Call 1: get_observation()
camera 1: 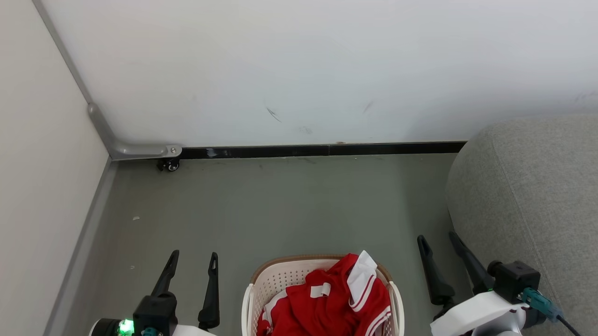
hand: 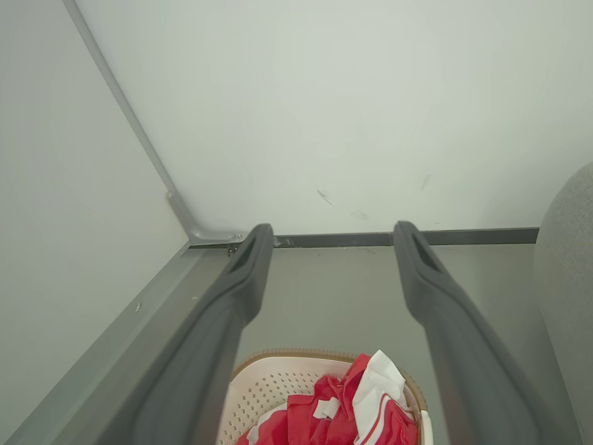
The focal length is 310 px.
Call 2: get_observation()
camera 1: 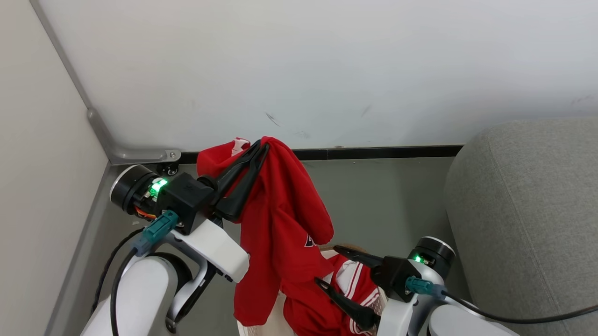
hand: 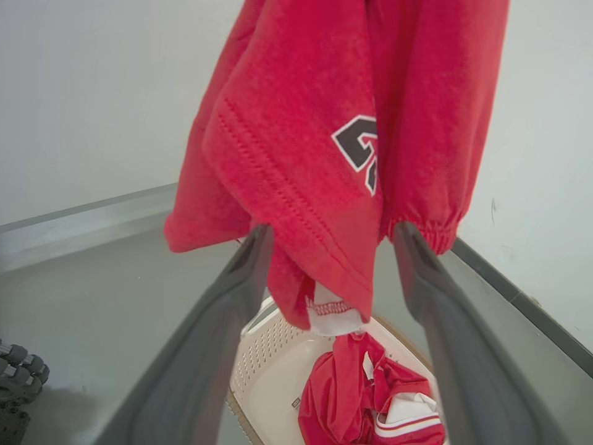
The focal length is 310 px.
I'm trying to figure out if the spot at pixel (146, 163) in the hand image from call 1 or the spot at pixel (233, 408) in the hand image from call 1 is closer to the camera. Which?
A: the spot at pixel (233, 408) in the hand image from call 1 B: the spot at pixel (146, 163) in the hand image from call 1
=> A
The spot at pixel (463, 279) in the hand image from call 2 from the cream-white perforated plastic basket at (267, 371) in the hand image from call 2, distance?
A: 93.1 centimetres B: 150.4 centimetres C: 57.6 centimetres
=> C
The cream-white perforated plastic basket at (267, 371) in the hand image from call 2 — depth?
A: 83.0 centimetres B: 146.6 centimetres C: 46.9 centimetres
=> C
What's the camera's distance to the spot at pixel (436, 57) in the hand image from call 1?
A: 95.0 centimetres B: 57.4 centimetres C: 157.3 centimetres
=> B
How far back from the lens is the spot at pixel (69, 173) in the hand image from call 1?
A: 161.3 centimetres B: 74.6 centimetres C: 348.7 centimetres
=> B
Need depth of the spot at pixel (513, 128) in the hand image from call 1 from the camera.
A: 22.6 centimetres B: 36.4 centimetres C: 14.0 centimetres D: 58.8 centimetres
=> D
